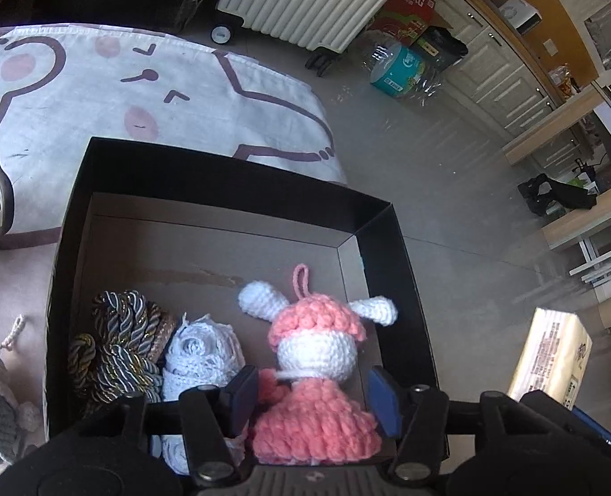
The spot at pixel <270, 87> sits three hundred fifty-seven millimetres from the camera.
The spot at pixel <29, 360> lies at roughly one hundred twenty-nine millimetres from the camera.
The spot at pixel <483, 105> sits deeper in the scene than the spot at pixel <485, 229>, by six hundred twenty-eight millimetres.
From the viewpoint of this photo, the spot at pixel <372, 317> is two hundred eight millimetres away.
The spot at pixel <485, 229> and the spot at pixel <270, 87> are eight hundred twenty-nine millimetres apart.
